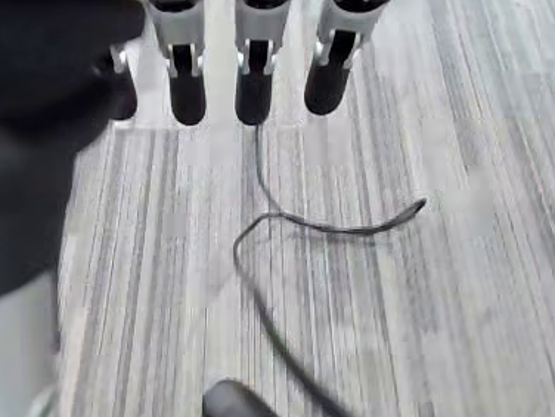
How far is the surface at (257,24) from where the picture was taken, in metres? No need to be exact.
0.16
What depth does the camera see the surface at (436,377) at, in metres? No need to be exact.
0.56
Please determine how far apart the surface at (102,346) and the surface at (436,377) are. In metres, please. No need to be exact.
0.42
